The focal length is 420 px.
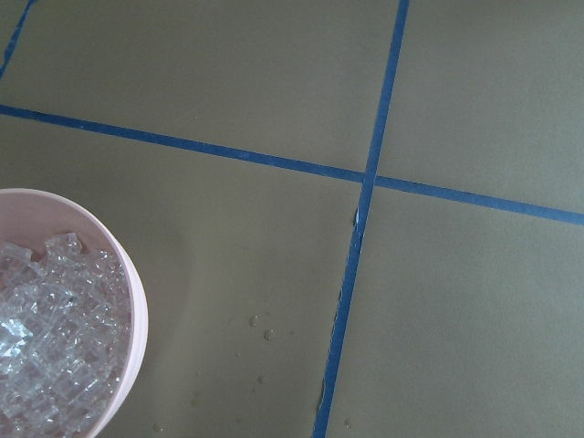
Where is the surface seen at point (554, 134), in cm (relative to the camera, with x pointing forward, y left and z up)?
(39.2, -24.3, 7.7)

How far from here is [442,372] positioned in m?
0.345

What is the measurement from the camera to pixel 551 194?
37.7 cm

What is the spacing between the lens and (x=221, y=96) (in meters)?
0.423

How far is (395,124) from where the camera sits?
0.404 m

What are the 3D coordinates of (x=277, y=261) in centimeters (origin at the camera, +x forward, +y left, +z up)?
(37.6, 1.4, -3.9)

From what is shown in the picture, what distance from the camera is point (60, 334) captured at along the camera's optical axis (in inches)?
12.63

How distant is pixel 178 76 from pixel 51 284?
0.763ft

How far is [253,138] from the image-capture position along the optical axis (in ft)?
1.341

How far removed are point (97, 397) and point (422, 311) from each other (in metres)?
0.263

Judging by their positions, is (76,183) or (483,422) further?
(76,183)

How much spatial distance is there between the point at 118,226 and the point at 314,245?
18.4 centimetres

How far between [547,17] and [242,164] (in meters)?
0.341

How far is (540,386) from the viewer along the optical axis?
338mm

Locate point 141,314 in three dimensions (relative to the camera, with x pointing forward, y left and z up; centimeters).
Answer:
(29.6, 10.6, -6.8)

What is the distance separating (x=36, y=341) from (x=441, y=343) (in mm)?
317

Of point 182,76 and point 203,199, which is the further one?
point 182,76

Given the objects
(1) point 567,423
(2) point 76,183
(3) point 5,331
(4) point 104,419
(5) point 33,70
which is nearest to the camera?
(4) point 104,419

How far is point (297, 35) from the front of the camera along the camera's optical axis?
43.6cm

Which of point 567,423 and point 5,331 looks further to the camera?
point 567,423

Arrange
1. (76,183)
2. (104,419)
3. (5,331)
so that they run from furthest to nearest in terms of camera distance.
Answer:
(76,183) > (5,331) > (104,419)

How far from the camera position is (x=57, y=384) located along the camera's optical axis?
0.311 meters

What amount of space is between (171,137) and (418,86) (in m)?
0.247
